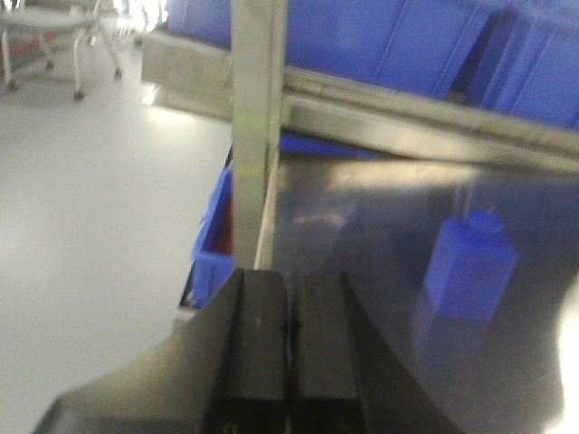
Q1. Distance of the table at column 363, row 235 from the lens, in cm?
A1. Approx. 44.2 centimetres.

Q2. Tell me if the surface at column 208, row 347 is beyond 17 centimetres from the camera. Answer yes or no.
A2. No.

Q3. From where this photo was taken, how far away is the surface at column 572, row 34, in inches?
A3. Approx. 22.8 inches.

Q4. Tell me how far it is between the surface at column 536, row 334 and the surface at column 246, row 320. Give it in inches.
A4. Approx. 13.5 inches.

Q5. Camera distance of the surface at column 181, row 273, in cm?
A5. Approx. 141.5 centimetres.

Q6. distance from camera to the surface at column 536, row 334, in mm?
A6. Approx. 353 millimetres.

